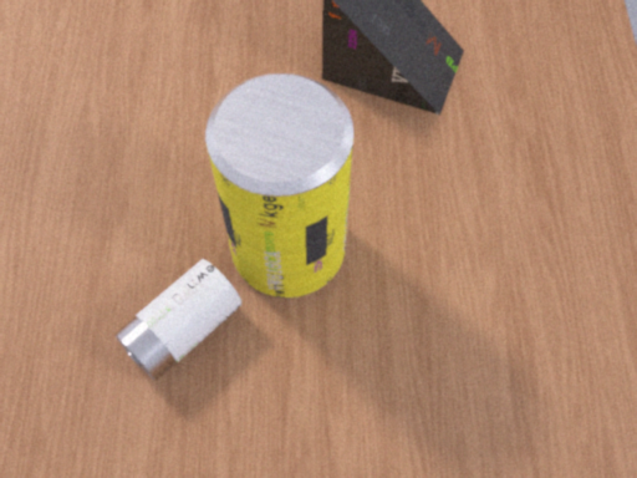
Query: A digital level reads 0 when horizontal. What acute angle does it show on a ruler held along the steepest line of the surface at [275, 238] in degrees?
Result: 90
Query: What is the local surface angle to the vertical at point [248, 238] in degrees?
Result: 0
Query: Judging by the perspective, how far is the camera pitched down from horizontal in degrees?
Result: 63
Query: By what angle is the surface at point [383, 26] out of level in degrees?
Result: 44
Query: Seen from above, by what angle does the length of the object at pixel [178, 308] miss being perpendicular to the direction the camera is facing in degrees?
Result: 45
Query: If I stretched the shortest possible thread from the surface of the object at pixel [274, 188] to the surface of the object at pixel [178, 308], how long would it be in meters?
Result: 0.013
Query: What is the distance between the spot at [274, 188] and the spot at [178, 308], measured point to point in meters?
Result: 0.104
